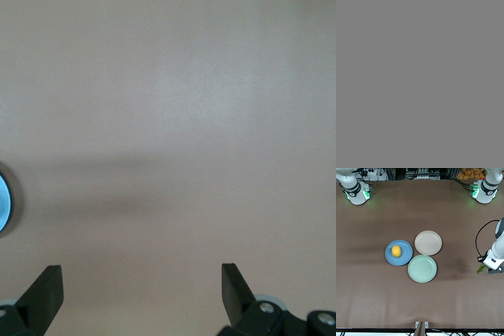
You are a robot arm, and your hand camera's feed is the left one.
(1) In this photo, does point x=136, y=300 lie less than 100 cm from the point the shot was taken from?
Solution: Yes.
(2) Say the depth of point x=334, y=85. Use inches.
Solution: 22.3
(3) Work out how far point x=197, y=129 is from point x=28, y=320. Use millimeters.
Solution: 501
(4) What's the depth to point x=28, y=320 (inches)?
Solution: 4.3
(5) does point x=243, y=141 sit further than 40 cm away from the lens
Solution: Yes.
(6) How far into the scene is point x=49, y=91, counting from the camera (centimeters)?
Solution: 55.6
